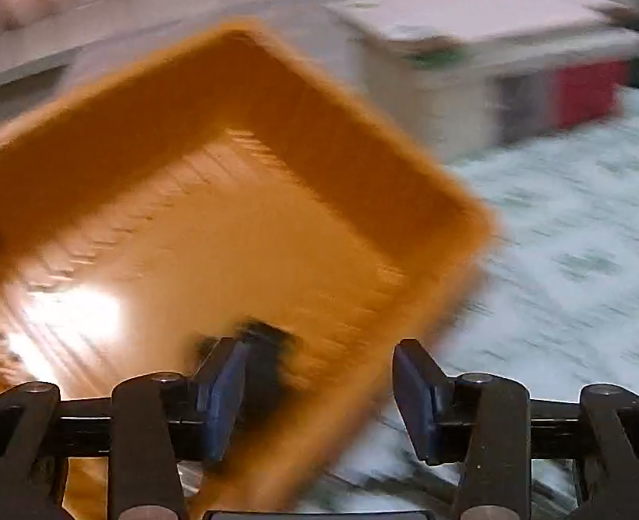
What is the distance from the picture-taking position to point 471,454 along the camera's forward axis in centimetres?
7.3

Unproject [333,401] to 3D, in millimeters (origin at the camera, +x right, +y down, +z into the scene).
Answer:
(5, 57, 232)

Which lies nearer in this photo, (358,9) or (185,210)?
(185,210)

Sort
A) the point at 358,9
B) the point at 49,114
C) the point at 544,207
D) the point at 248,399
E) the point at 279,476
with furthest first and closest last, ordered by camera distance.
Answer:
1. the point at 358,9
2. the point at 544,207
3. the point at 49,114
4. the point at 248,399
5. the point at 279,476

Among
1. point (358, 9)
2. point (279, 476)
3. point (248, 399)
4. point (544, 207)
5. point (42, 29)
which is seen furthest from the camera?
point (42, 29)

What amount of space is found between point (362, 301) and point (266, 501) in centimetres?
15.8

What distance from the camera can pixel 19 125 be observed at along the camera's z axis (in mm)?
256

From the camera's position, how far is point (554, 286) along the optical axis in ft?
1.058

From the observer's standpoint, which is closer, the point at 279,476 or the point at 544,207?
the point at 279,476

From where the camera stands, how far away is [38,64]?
115.5 centimetres

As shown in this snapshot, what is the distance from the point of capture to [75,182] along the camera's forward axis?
0.297m

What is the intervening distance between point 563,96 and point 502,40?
0.302 feet

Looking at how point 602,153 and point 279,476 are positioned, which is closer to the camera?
point 279,476

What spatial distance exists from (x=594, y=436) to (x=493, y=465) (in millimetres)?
17

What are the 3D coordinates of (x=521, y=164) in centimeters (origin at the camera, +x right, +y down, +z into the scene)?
(16.2, -7.4, 44.3)

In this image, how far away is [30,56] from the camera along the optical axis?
3.953ft

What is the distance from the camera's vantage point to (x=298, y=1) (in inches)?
40.47

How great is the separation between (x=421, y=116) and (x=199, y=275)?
23.1cm

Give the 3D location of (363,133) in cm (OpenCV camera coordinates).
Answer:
(2.6, -7.3, 33.3)

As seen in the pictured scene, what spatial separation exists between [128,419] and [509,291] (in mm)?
284

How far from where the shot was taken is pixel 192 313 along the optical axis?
0.302 m

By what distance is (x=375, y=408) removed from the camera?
0.275 m
